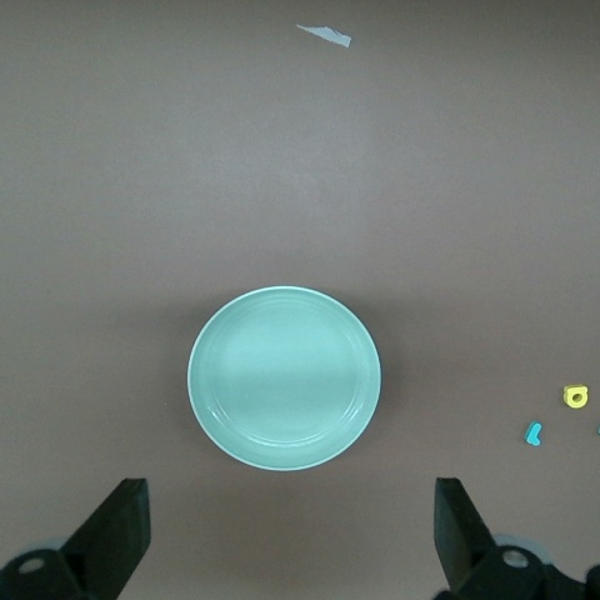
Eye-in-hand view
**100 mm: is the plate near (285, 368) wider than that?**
yep

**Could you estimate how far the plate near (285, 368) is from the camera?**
approx. 20.4 in

